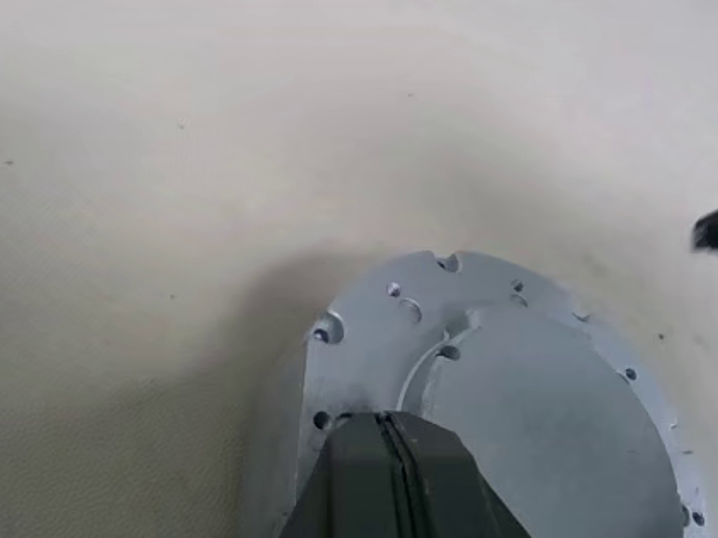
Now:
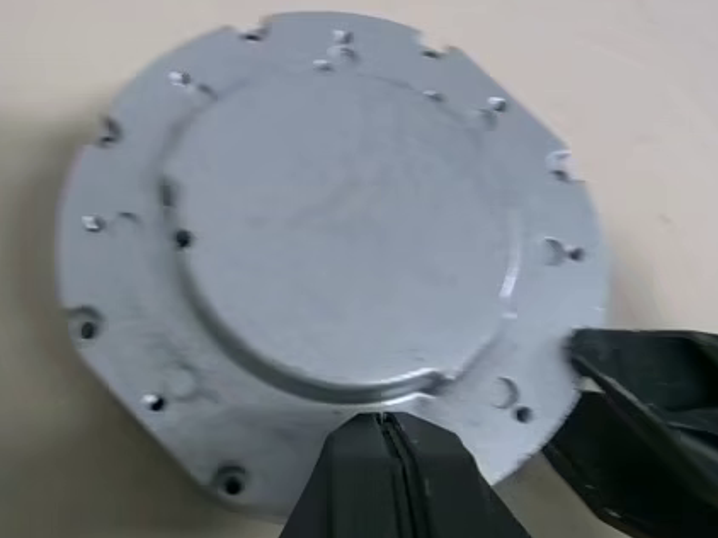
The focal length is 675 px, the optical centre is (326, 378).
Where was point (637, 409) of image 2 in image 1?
moved
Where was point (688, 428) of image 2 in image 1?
moved
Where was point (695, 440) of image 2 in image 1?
moved
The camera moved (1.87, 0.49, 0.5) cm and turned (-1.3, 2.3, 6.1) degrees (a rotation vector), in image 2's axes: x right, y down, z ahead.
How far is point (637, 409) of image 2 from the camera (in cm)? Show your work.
In image 1: it moved, so can't triangulate
Depth by eye ~ 11.3 cm
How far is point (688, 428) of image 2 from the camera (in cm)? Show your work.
In image 1: it moved, so can't triangulate
Depth by eye ~ 11.0 cm
